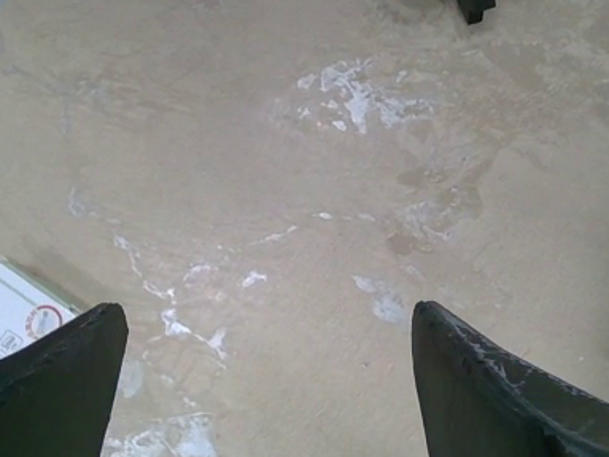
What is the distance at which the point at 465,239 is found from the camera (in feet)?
1.103

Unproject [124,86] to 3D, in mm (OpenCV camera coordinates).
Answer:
(-105, -82, 357)

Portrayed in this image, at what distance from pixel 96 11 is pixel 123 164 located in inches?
3.88

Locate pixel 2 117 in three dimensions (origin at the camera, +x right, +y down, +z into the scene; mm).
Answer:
(-176, -65, 355)

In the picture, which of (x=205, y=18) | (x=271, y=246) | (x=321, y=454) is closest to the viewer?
(x=321, y=454)

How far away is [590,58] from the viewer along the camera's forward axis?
0.355m

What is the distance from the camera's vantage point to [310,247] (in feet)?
1.106

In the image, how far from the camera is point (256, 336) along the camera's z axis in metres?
0.329

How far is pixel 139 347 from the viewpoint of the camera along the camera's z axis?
0.329 metres

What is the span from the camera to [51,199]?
0.345 meters

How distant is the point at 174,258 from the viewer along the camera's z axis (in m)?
0.337

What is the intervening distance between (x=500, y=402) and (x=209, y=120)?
0.952 feet

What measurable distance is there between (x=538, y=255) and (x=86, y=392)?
10.76 inches

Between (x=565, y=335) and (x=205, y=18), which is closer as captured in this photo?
(x=565, y=335)

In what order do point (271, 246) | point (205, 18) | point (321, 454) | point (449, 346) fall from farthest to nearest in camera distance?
1. point (205, 18)
2. point (271, 246)
3. point (321, 454)
4. point (449, 346)

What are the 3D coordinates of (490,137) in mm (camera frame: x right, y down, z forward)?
(104, -51, 347)

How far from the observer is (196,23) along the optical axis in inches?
14.32

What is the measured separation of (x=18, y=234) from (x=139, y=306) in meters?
0.080

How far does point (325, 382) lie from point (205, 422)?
2.55 inches

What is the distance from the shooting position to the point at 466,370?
102 millimetres

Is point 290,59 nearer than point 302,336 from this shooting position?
No

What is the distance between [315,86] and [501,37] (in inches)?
4.44

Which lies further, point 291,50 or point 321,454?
point 291,50
